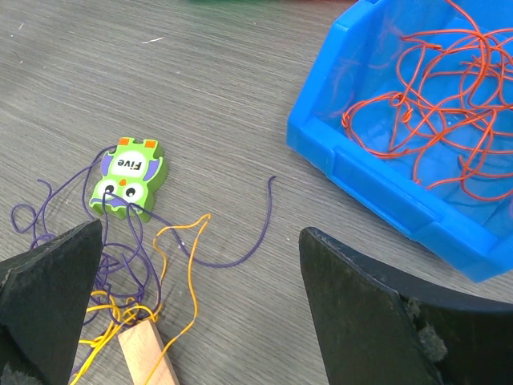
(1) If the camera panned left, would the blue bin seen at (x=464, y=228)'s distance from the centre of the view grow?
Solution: yes
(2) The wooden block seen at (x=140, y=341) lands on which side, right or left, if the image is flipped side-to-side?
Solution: right
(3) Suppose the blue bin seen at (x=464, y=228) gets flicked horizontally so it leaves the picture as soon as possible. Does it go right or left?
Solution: right
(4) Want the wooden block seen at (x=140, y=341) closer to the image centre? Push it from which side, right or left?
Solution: left
